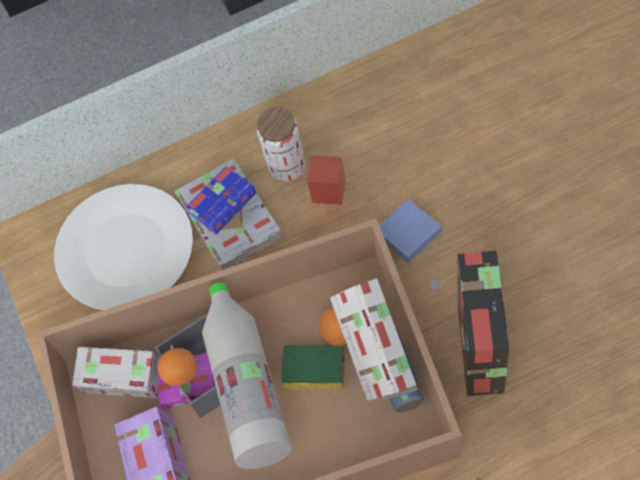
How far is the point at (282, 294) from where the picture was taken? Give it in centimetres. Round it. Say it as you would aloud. one hundred ninety-four centimetres
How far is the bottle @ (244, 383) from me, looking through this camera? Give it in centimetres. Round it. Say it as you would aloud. one hundred seventy centimetres
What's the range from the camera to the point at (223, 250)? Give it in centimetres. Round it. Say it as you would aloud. one hundred ninety-seven centimetres
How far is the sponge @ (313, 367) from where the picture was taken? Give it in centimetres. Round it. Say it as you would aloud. one hundred eighty-four centimetres
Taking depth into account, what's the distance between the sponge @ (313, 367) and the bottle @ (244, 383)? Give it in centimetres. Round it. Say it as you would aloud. seventeen centimetres
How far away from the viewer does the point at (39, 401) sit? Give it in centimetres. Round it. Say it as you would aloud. two hundred sixty-nine centimetres
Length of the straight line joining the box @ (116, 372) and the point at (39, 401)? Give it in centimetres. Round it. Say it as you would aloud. ninety-seven centimetres
